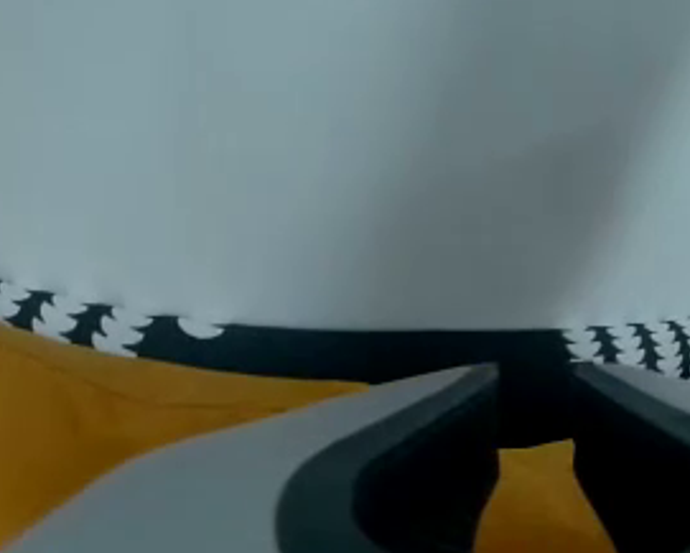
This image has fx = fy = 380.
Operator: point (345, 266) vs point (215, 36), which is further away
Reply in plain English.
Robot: point (345, 266)
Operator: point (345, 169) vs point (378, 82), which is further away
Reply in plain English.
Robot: point (345, 169)
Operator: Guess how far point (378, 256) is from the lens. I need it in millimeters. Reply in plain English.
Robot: Depth: 337 mm.
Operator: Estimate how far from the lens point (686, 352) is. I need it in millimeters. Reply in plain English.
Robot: Point (686, 352) sits about 372 mm away.
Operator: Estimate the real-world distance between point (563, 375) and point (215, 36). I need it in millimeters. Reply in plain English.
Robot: It's about 431 mm.
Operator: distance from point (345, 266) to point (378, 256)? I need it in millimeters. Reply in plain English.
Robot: Somewhere around 29 mm.
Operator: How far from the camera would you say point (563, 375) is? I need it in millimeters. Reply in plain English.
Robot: Looks like 370 mm.
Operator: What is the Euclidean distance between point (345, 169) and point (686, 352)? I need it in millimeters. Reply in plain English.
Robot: Roughly 473 mm.
